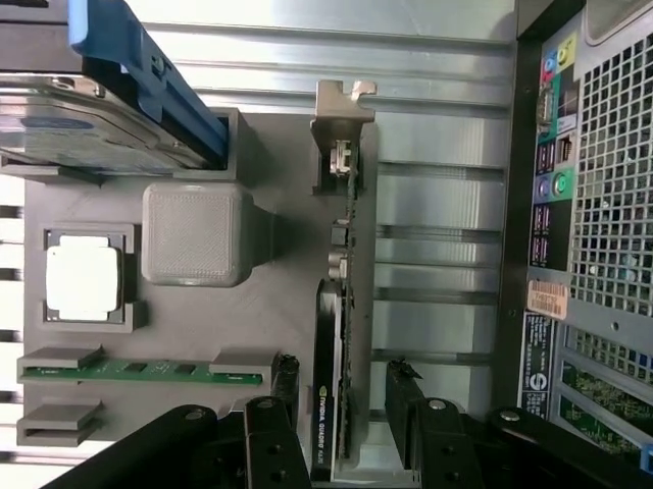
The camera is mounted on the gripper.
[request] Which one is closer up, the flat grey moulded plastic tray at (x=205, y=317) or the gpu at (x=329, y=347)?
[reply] gpu
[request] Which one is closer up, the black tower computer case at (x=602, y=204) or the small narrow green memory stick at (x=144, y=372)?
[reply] black tower computer case
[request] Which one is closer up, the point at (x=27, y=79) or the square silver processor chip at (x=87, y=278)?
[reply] point at (x=27, y=79)
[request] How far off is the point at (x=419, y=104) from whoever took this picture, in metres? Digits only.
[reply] 0.252
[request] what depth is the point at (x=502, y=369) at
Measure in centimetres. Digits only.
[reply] 24.3
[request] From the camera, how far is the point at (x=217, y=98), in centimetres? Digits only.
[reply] 25.4
